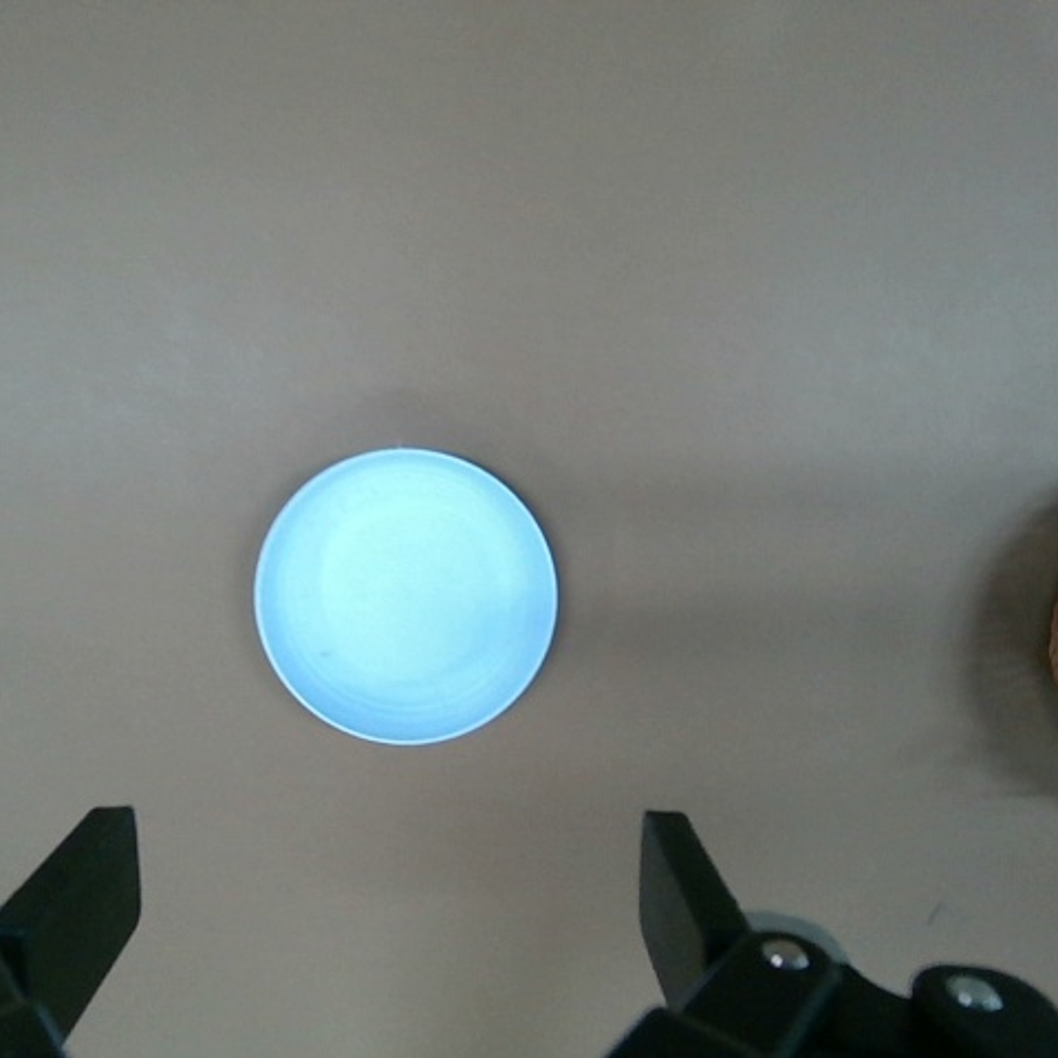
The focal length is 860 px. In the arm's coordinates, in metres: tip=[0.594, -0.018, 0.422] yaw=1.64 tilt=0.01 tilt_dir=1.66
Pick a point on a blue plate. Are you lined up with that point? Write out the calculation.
Blue plate: pixel (406, 596)
Going straight down, the gripper lands at: (422, 575)
Offset right in the picture ≈ -0.012 m
Offset up in the picture ≈ -0.014 m
Picture right, in the arm's axes = (cos(yaw), sin(yaw)) = (cos(1.64), sin(1.64)) = (-0.069, 0.998)
Picture up, in the arm's axes = (-sin(yaw), cos(yaw)) = (-0.998, -0.069)
Move = offset right × picture right + offset up × picture up = -0.012 × (-0.069, 0.998) + (-0.014) × (-0.998, -0.069) = (0.015, -0.011) m
Target = tip + move = (0.594, -0.018) + (0.015, -0.011) = (0.609, -0.029) m
Distance to move = √(0.015² + (-0.011)²) = 0.019 m
Lined up (within 0.02 m)? 0.019 < 0.02, so yes
